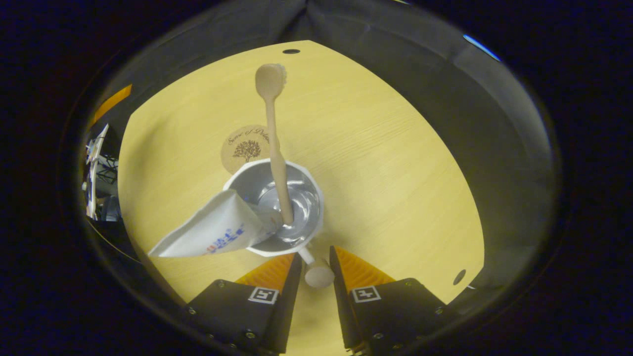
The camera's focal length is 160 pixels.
> Which is closer to where the photo was taken from, the wooden desktop at (x=395, y=163) or pixel (x=341, y=208)?
pixel (x=341, y=208)
> How far is it from pixel (x=319, y=152) over to the wooden desktop at (x=395, y=163)? Give it in mm.
142 millimeters
> In this picture, how far from the camera is pixel (x=434, y=178)? Give it in mm.
271 millimeters
> From this vantage point, how far off is pixel (x=319, y=233)? Give it in mm.
214 millimeters
> Compared with pixel (x=319, y=152), is pixel (x=389, y=78) closer to the camera? Return a boolean.
false
